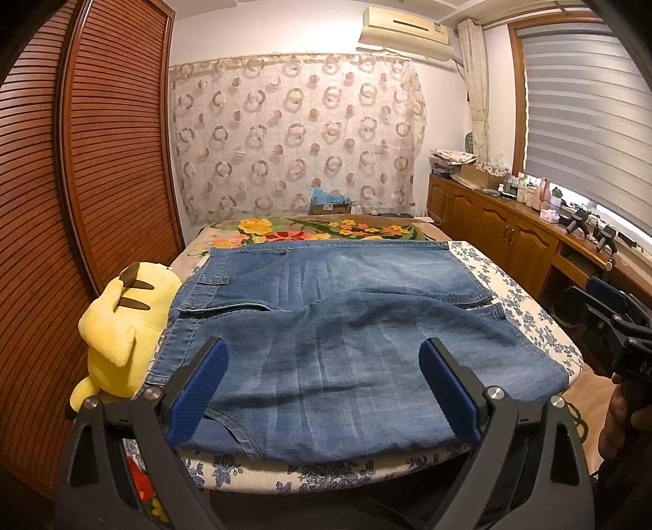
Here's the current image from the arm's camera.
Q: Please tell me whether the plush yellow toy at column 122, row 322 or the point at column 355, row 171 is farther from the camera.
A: The point at column 355, row 171
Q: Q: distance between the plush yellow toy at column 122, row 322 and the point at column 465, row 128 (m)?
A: 2.944 meters
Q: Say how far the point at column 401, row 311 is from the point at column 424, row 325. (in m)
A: 0.038 meters
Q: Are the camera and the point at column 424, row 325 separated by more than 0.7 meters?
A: No
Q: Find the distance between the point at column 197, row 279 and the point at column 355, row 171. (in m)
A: 2.007 meters
